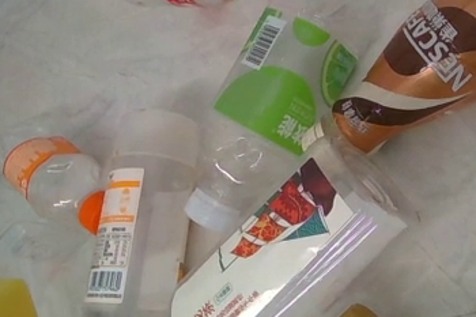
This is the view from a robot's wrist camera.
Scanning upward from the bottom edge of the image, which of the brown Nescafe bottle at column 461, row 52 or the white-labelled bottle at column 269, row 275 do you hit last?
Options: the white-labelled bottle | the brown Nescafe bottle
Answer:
the brown Nescafe bottle
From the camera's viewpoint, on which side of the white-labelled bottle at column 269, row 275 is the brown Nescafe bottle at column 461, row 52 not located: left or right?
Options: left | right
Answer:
left
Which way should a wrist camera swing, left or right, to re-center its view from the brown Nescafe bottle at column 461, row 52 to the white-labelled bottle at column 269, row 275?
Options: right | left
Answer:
left
